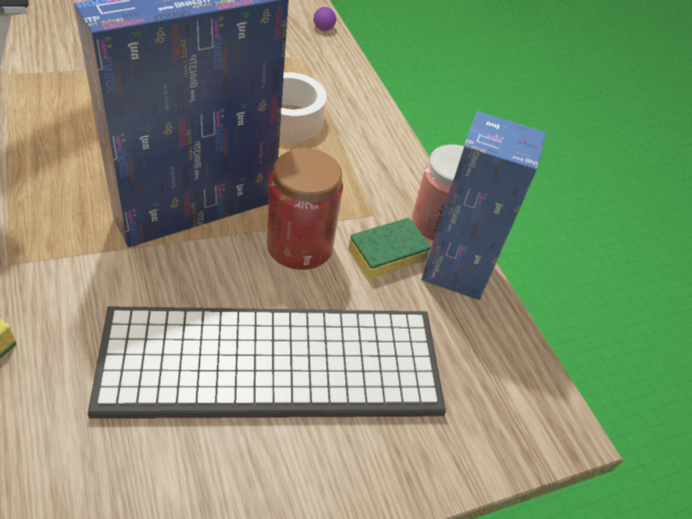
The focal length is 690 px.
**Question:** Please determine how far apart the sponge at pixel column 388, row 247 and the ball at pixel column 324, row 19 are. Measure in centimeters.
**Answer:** Straight-line distance, the sponge at pixel column 388, row 247 to the ball at pixel column 324, row 19: 51.4 centimeters.

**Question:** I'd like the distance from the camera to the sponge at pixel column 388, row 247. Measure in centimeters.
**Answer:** In this image, the depth of the sponge at pixel column 388, row 247 is roughly 84.2 centimeters.

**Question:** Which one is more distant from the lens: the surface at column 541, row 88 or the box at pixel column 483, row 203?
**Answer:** Out of the surface at column 541, row 88 and the box at pixel column 483, row 203, the one further from the camera is the surface at column 541, row 88.

